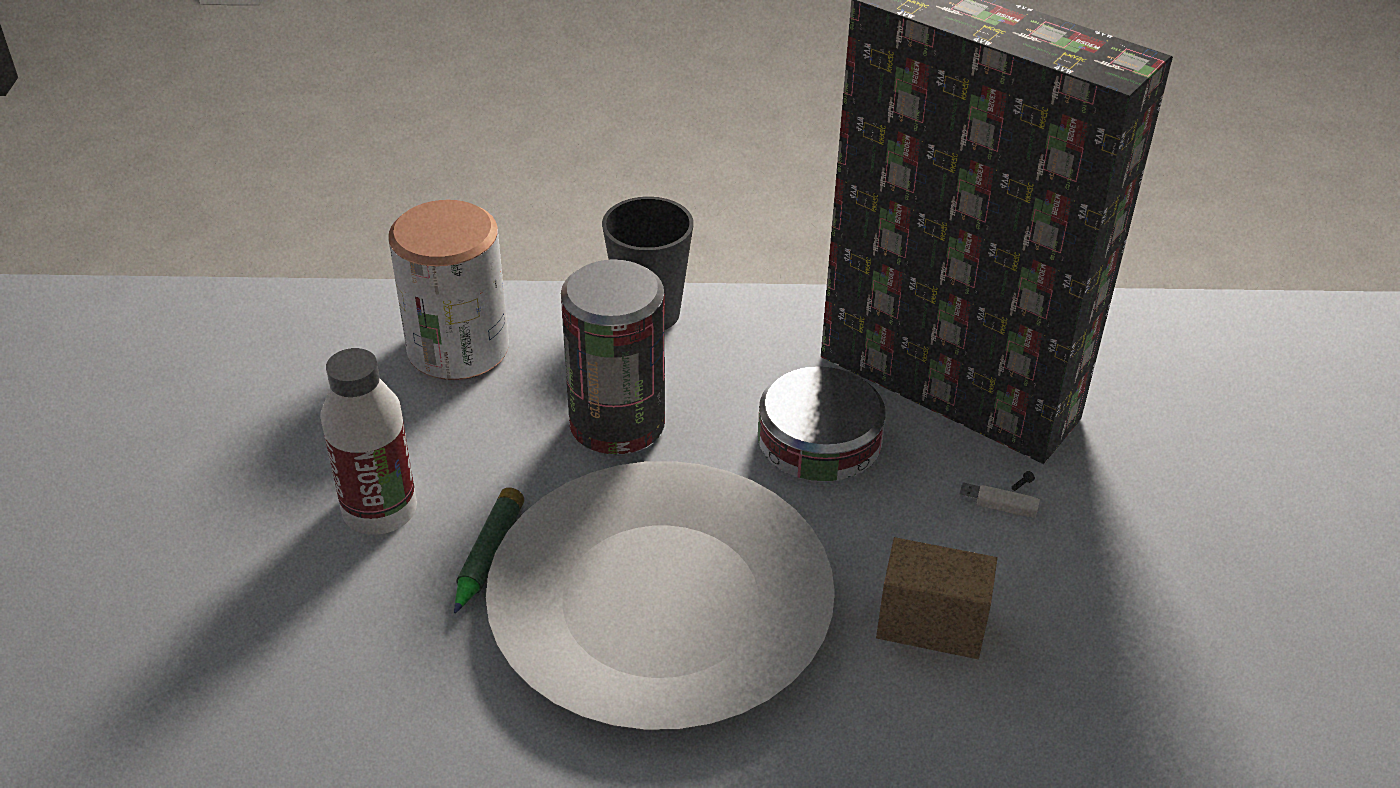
distance from camera to the plate located at 660,595? Round it.
36 inches.
How far into the scene is the surface at 340,437, counting from the camera? Round it.
35 inches.
Can you tell how far the USB stick located at 1000,499 is from the camera? Round it.
38 inches.
Along the viewing direction, how far away is the bottle located at 367,445? Round it.
35 inches.
From this vantage point, how far off is the surface at 475,360? Round it.
41 inches.
Of the two, the surface at 12,11 and the box located at 936,598, which one is farther back?
The surface at 12,11.
How much distance lies between the bottle located at 367,445 and the box located at 936,598, point to point? Round it.
14 inches.
